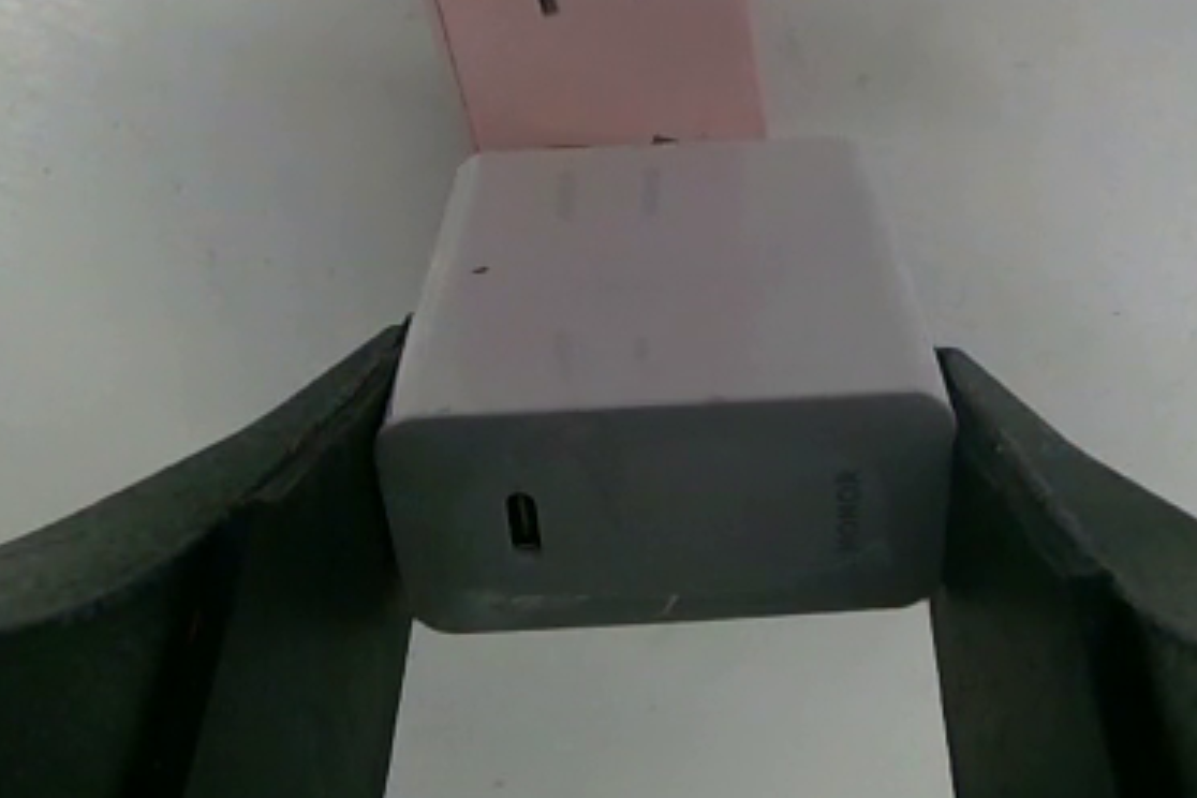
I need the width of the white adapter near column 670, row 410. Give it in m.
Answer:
0.051 meters
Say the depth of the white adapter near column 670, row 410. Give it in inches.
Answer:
4.5 inches
